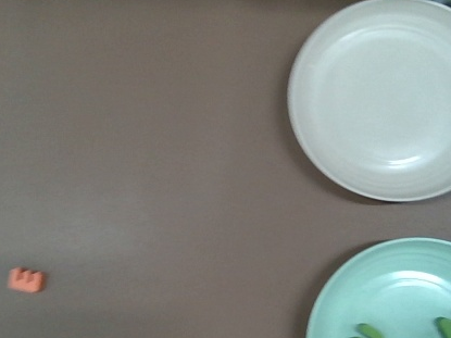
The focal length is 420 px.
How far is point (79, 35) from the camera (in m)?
0.456
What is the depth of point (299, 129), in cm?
39.9
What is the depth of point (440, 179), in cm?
38.9
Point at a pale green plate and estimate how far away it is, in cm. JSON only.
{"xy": [420, 279], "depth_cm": 39.0}
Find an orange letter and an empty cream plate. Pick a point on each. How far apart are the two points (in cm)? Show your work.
Orange letter: pixel (27, 279), depth ~ 42.7 cm
Empty cream plate: pixel (400, 99), depth ~ 41.1 cm
Difference in the image plane ~ 41.4 cm
Depth difference = 42.7 - 41.1 = 1.6 cm
Total distance = sqrt(difference in the image plane**2 + depth difference**2) = sqrt(41.4**2 + 1.6**2) = 41.4 cm
